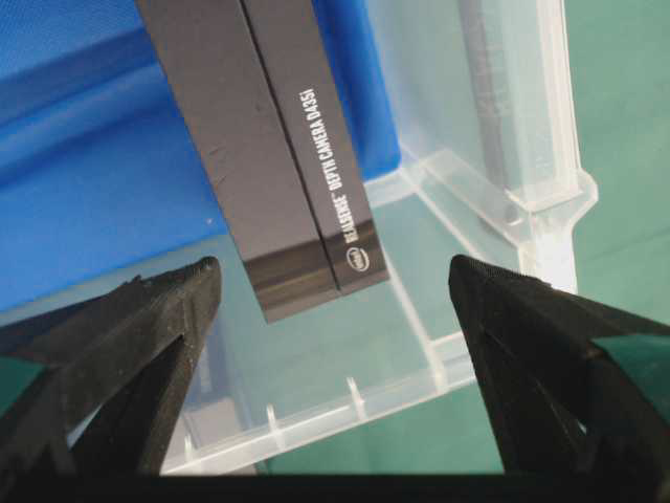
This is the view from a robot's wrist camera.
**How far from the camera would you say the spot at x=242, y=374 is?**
25.3 centimeters

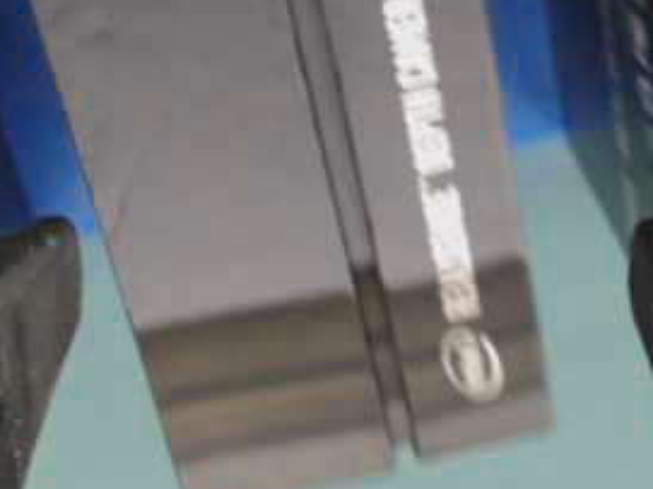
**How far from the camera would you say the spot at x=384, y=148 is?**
19.9 centimeters

